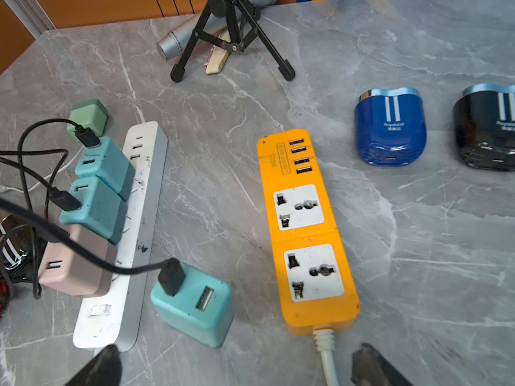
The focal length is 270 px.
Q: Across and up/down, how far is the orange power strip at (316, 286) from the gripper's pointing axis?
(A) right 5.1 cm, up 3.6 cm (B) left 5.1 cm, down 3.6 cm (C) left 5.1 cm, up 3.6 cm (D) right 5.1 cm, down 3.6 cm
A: (D)
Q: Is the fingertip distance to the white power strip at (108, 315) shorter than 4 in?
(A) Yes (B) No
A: (B)
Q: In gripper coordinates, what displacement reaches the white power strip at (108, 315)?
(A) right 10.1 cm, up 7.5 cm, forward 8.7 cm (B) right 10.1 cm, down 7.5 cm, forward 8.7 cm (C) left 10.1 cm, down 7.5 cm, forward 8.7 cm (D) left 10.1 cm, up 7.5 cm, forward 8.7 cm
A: (C)
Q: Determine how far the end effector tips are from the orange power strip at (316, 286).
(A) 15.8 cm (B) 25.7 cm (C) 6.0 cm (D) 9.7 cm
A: (D)
